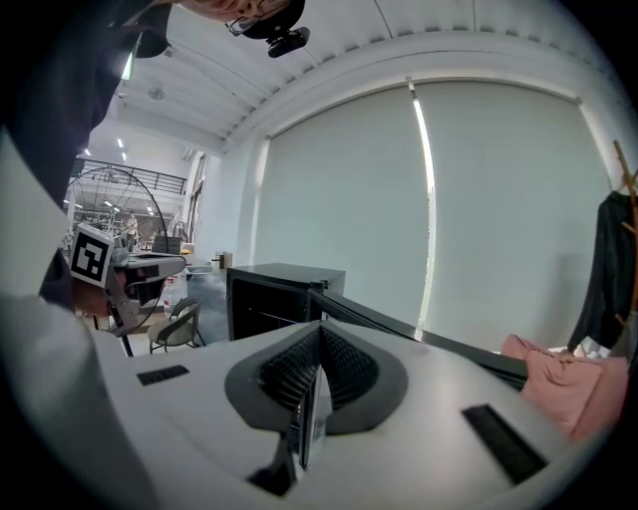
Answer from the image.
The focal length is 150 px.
[request] Is the spot located at 282,287 nearer the camera than the spot at pixel 276,128 is? Reply YES or NO.
[reply] YES.
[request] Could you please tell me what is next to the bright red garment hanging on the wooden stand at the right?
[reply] The garment hanging on the wooden stand is actually black or very dark, not bright red, and a pale window blind is next to it.
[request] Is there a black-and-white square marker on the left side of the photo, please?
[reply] Yes, there is
[request] Can you measure the spot located at 282,287 to the spot at pixel 225,127 in meters?
[reply] 3.20 meters.
[request] Say the depth of the spot at pixel 320,185. Measure in meters.
[reply] 1.31 meters.
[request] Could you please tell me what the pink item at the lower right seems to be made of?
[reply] Fabric
